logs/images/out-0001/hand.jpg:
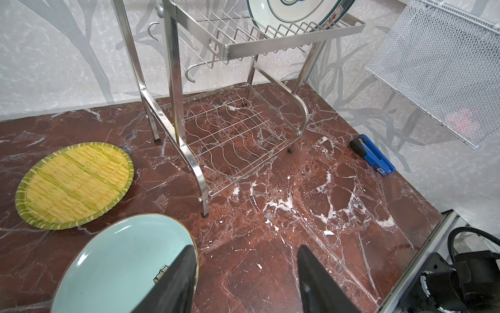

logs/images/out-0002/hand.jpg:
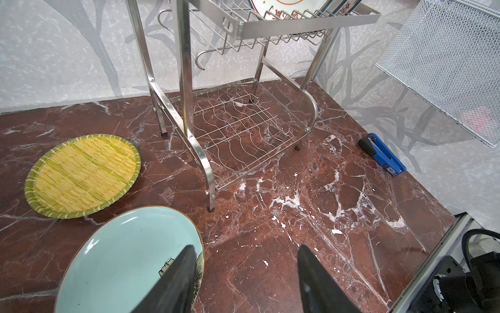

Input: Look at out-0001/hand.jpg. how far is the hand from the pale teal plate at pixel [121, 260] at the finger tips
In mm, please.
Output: Around 323 millimeters
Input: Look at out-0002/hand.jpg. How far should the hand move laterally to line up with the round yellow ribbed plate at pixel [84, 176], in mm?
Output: Left: 329 millimeters
